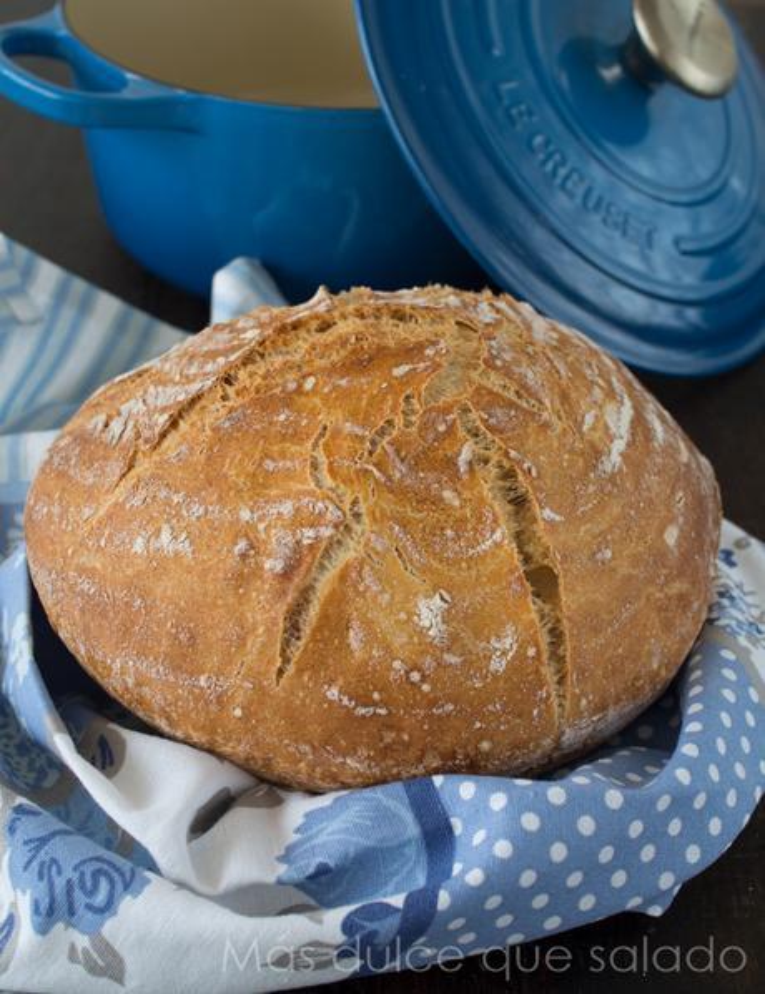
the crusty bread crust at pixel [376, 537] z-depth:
58.5 centimeters
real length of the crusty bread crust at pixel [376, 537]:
22.5 centimeters
